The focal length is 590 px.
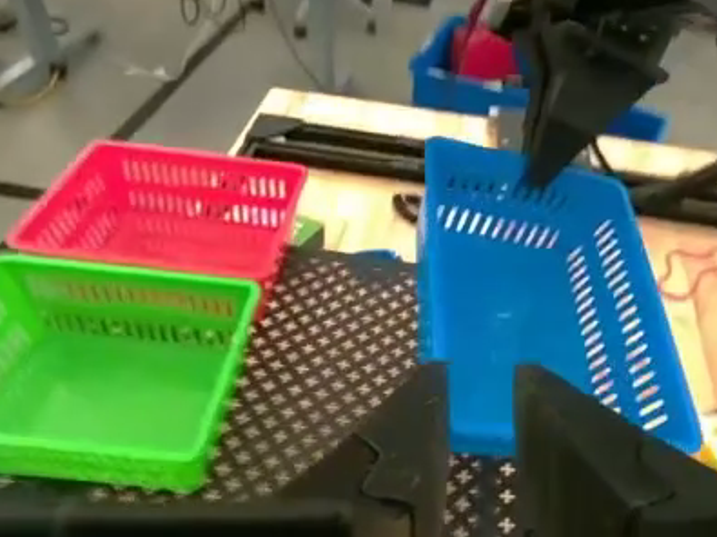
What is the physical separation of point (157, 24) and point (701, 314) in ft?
9.866

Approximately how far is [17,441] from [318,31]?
7.870ft

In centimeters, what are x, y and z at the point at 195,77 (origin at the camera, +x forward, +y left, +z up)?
(264.1, 68.7, 81.7)

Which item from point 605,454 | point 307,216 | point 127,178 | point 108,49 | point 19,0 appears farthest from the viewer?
point 108,49

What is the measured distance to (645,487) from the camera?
57mm

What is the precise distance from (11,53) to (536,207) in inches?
117.38

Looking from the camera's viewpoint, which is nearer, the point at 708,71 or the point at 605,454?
the point at 605,454

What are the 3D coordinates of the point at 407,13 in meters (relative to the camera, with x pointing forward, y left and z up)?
(3.211, -0.273, 1.376)

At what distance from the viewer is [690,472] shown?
59mm

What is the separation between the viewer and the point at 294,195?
394 mm

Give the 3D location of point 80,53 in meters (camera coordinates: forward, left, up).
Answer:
(2.755, 1.201, 0.938)

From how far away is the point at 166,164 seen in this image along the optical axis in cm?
43.4

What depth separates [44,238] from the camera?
1.254ft

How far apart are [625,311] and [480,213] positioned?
93 mm

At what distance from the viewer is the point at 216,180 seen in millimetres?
436

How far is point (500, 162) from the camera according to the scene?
0.983 ft

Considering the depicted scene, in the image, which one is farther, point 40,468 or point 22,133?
point 22,133

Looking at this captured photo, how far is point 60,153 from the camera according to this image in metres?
2.210

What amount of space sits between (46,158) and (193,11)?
4.338ft

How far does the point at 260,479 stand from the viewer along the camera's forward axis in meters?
0.314

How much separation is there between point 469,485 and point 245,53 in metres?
2.793

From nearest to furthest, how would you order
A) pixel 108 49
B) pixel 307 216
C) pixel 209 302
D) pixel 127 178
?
1. pixel 209 302
2. pixel 127 178
3. pixel 307 216
4. pixel 108 49
